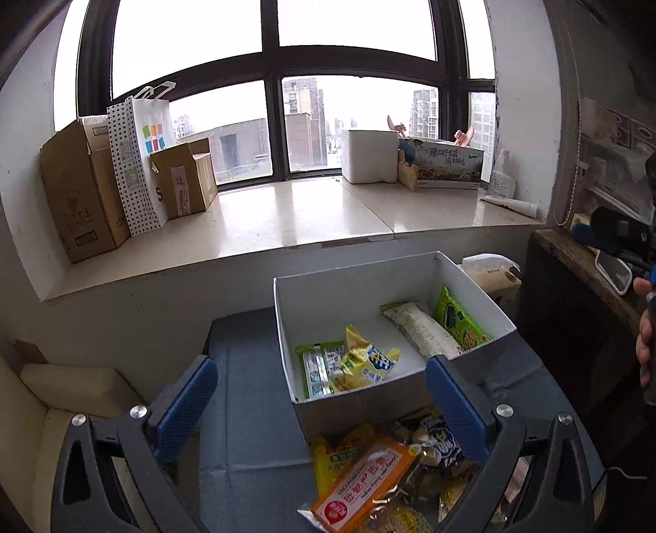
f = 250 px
distance camera pixel <415, 255>
Answer:
40.3 centimeters
distance camera pixel <281, 233>
Answer:
47.4 centimeters
distance camera pixel <525, 342>
Answer:
36.3 centimeters
distance camera pixel <275, 437>
Answer:
28.3 centimeters
distance camera pixel <529, 227>
Answer:
51.8 centimeters
distance camera pixel <150, 131>
Answer:
50.1 centimeters
I'd like the distance from the camera to pixel <375, 79>.
Answer:
72.2 centimeters
